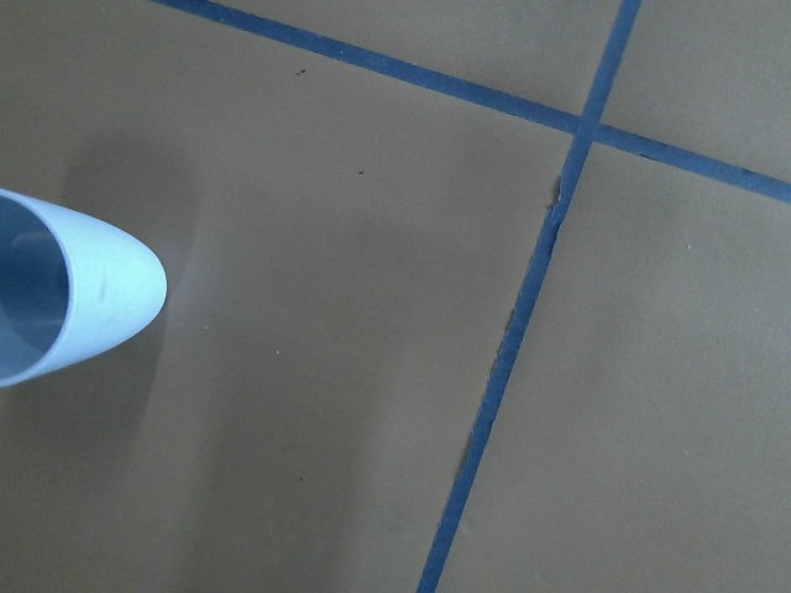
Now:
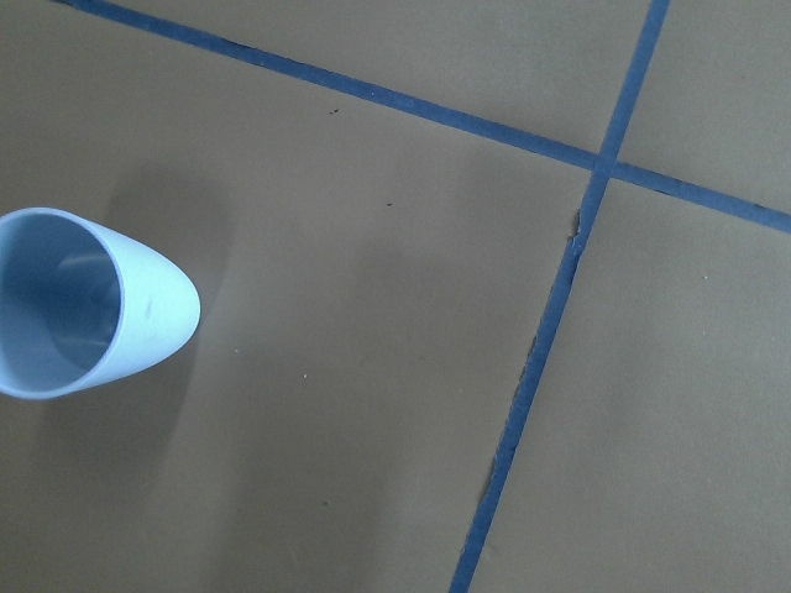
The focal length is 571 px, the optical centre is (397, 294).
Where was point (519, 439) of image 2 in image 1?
[497, 413]
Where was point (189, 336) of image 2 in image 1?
[155, 314]
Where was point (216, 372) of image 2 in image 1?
[186, 349]
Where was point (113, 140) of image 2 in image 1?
[66, 105]
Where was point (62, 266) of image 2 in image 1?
[15, 244]
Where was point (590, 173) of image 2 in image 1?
[571, 137]
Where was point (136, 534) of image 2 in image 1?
[111, 512]
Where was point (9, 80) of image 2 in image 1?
out of view
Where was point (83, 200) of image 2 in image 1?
[38, 171]
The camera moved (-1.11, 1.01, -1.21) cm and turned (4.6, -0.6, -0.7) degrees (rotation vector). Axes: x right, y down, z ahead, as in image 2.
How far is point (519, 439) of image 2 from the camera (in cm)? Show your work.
Match in image 1: (497, 413)
Lens distortion: small
With the camera's turn undone = (497, 413) rotated by (-4.6, 0.6, 0.7) degrees = (504, 463)
Parallax in y = 463 - 439 = 24 px
Pixels from centre = 463 - 294 = 169 px
Depth = (focal length × move down - pixels from centre × move ahead) / parallax = (571 × 1.01 - 169 × (-1.21)) / 24 = (576.71 - (-204.49)) / 24 = 781.2 / 24 = 32.6 cm
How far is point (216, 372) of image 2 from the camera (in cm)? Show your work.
Match in image 1: (186, 349)
Lens distortion: small
With the camera's turn undone = (186, 349) rotated by (-4.6, 0.6, 0.7) degrees = (190, 393)
Parallax in x = 190 - 216 = -26 px
Pixels from centre = 190 - 397 = -207 px
Depth = (focal length × move right - pixels from centre × move ahead) / parallax = (571 × (-1.11) - (-207) × (-1.21)) / (-26) = (-633.81 - 250.47) / (-26) = -884.28 / (-26) = 34.0 cm
